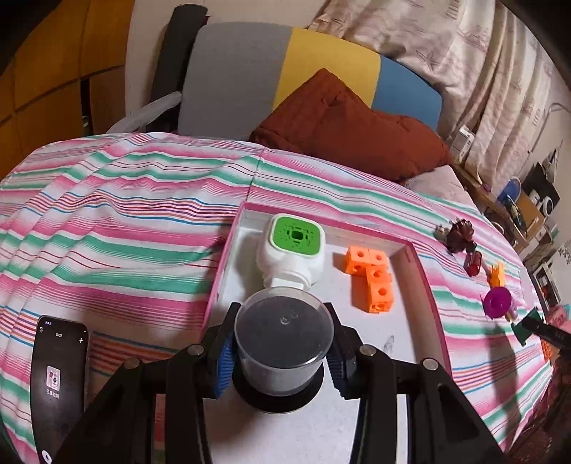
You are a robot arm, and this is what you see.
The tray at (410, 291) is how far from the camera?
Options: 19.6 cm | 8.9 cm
19.6 cm
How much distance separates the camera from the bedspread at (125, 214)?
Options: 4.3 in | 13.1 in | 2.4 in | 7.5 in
7.5 in
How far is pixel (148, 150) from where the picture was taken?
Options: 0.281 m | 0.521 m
0.281 m
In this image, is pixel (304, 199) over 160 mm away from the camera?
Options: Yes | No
Yes
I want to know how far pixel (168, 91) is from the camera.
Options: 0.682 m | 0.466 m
0.682 m
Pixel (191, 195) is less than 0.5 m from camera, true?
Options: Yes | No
Yes
